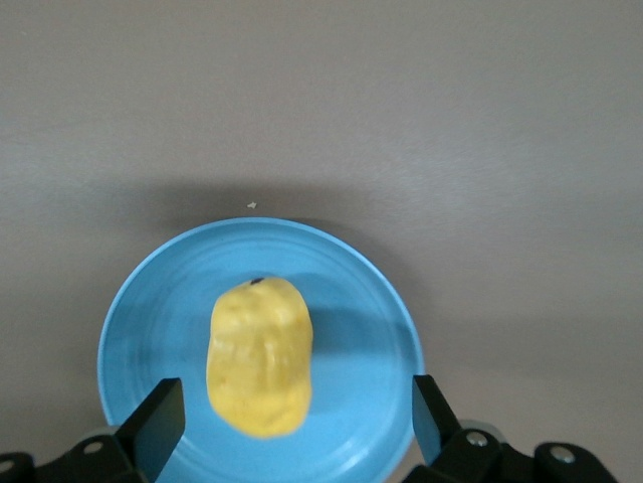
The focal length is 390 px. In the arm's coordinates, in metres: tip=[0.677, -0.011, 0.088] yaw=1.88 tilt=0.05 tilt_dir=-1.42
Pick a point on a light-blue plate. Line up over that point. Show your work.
Light-blue plate: pixel (354, 437)
Spot straight below the gripper: (308, 341)
Gap right in the image ≈ 0.026 m
Gap up in the image ≈ -0.076 m
Image right, in the arm's axes = (cos(yaw), sin(yaw)) = (cos(1.88), sin(1.88)) = (-0.304, 0.953)
Image up, in the arm's axes = (-sin(yaw), cos(yaw)) = (-0.953, -0.304)
Move = gap right × image right + gap up × image up = 0.026 × (-0.304, 0.953) + (-0.076) × (-0.953, -0.304) = (0.065, 0.048) m
New position = tip + move = (0.677, -0.011) + (0.065, 0.048) = (0.742, 0.037) m
Distance to move = √(0.065² + 0.048²) = 0.081 m
Lined up before moving (within 0.02 m)? 0.081 ≥ 0.02, so no
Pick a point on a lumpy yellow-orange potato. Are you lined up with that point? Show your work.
Lumpy yellow-orange potato: pixel (257, 371)
Spot straight below the gripper: (308, 341)
Gap right in the image ≈ -0.025 m
Gap up in the image ≈ -0.010 m
Image right, in the arm's axes = (cos(yaw), sin(yaw)) = (cos(1.88), sin(1.88)) = (-0.304, 0.953)
Image up, in the arm's axes = (-sin(yaw), cos(yaw)) = (-0.953, -0.304)
Move = gap right × image right + gap up × image up = -0.025 × (-0.304, 0.953) + (-0.010) × (-0.953, -0.304) = (0.017, -0.021) m
New position = tip + move = (0.677, -0.011) + (0.017, -0.021) = (0.694, -0.032) m
Distance to move = √(0.017² + (-0.021)²) = 0.027 m
Lined up (within 0.02 m)? 0.027 ≥ 0.02, so no
